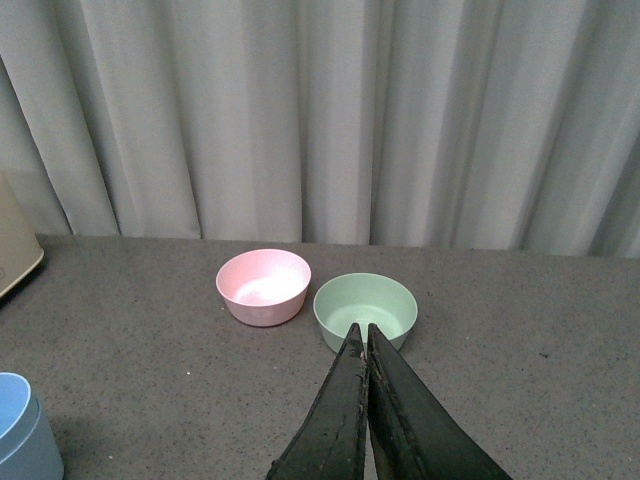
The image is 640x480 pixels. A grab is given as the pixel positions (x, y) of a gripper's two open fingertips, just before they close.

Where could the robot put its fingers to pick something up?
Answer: [[313, 332], [342, 356]]

